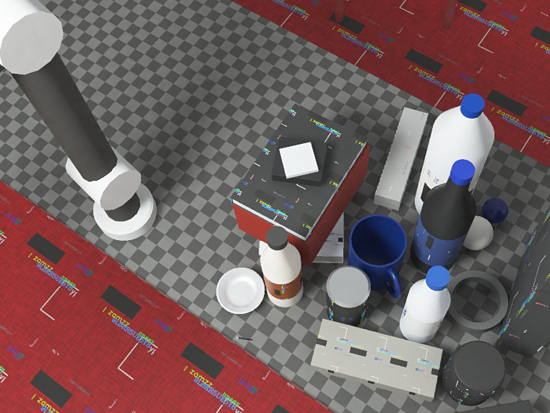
**Which is nearer in depth, the can seen at (347, 295) or the box seen at (400, 158)?**
the can

**How far from the camera would you say the mug seen at (379, 249) is? In cm, please. Don't use digits.**
one hundred twenty-three centimetres

**From the camera's point of view, which is nearer: the spot at (309, 27) or the spot at (357, 304)?**
the spot at (357, 304)

**I'd like the distance from the camera to the spot at (334, 365). In cm, please. Don't use digits.**
one hundred twelve centimetres

